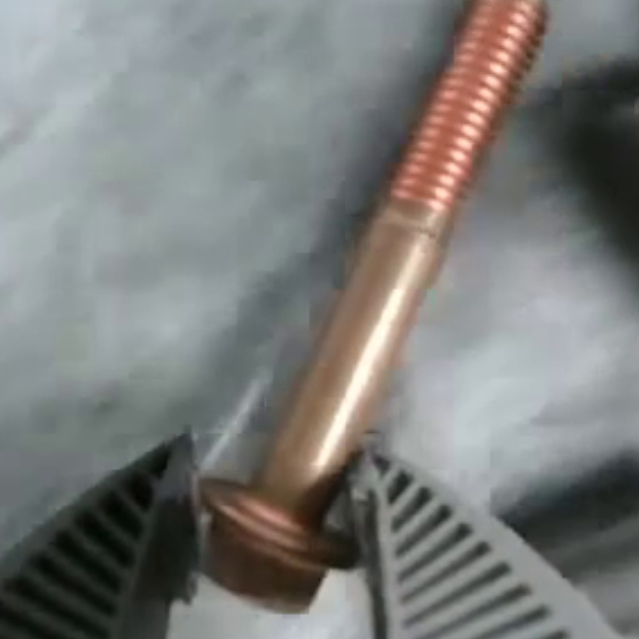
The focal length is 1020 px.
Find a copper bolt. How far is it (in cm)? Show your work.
Location: (269, 549)
Edge pixels: (249, 600), (436, 84)
Size in the image = √((436 − 249)² + (600 − 84)²) = 549 px
Real size ≈ 6.8 cm
Depth = focal length × real size ÷ size in the image = 1020 × 6.8 ÷ 549 = 12.6 cm
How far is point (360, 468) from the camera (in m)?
0.122
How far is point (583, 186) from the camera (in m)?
0.133
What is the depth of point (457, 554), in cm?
10.3
